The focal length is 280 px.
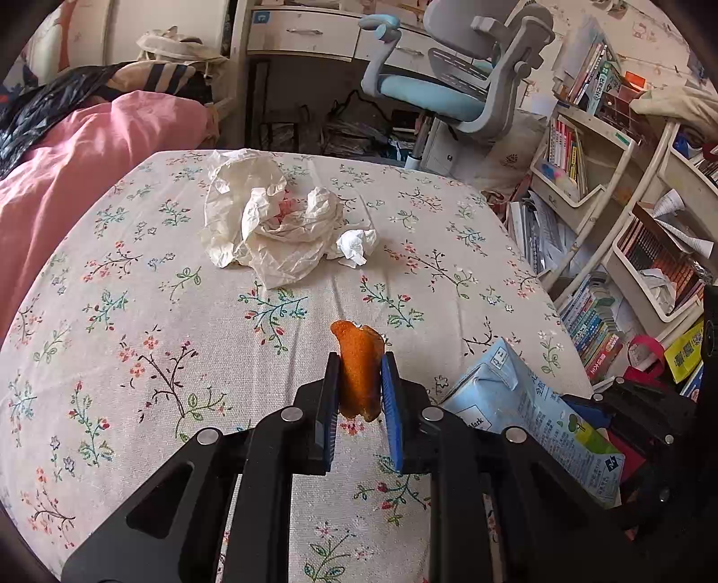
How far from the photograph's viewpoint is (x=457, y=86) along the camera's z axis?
0.529 m

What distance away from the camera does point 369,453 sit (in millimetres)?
119

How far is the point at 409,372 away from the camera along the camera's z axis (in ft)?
0.511

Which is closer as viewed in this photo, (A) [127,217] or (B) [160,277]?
(B) [160,277]

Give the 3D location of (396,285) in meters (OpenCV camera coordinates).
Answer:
(0.029, -0.005, 0.203)

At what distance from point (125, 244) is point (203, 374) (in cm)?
14.9

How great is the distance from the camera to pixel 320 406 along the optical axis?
0.083m

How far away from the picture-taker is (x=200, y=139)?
17.08 inches

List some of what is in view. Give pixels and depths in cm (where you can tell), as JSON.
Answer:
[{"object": "floral-clothed bench", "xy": [135, 323], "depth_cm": 13.3}, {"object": "office chair", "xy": [453, 85], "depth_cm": 52.7}, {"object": "pink duvet", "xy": [76, 148]}]

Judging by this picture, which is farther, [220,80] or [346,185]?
[220,80]

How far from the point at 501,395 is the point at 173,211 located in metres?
0.287

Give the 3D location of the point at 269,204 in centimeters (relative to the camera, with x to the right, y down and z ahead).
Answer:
(-5.6, -5.6, 16.6)

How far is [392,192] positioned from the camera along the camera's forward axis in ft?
0.995

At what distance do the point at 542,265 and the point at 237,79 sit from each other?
1.215 m

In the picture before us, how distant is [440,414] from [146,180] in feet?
1.172

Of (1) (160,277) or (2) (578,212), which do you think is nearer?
(1) (160,277)

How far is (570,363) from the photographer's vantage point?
0.177 metres

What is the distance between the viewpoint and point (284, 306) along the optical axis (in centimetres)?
17.1
